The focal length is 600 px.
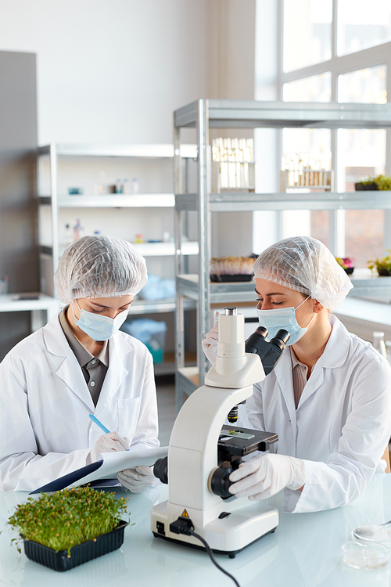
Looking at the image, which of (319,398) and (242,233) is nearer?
(319,398)

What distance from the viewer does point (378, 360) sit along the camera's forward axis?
1481mm

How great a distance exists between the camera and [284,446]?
161 cm

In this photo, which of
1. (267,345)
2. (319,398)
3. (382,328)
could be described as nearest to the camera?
(267,345)

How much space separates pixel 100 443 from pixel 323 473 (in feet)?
1.65

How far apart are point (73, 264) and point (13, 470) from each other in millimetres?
563

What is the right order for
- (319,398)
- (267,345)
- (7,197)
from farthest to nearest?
(7,197)
(319,398)
(267,345)

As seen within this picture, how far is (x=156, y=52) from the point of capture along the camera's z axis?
486cm

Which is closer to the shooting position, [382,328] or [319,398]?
[319,398]

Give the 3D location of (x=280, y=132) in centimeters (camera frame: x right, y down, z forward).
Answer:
(65, -123, 459)

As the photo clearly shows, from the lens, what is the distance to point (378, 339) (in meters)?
2.81

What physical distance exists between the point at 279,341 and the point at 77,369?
2.08ft

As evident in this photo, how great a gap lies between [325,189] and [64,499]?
2560mm

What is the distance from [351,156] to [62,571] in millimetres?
3419

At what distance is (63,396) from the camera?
163cm

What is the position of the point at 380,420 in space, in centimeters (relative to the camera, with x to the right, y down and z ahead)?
(42, 29, 136)

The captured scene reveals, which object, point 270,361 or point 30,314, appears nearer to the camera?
point 270,361

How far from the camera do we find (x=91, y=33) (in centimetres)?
466

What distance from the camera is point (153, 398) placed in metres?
1.79

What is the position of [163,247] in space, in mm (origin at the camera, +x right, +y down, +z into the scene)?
(-240, -347, 4570)

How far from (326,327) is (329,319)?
5 centimetres

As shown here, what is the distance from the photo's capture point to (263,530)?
110 centimetres

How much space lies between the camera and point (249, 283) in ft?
10.0
